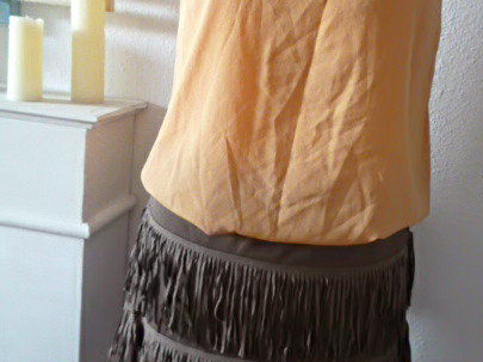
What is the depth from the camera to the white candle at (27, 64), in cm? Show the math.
Opposite edges: (25, 16), (24, 101)
Physical span across the view ~ 15.9 cm
Span in the image = sqrt((25 - 24)**2 + (101 - 16)**2) = 85 px
Focal length ~ 620 px
Distance from the camera = focal length * physical span / span in the image = 620 * 15.9 / 85 = 116.0 cm
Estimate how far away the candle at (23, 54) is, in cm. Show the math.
Opposite edges: (26, 16), (24, 101)
Physical span across the view ~ 16.0 cm
Span in the image = sqrt((26 - 24)**2 + (101 - 16)**2) = 85 px
Distance from the camera = focal length * physical span / span in the image = 620 * 16.0 / 85 = 116.7 cm
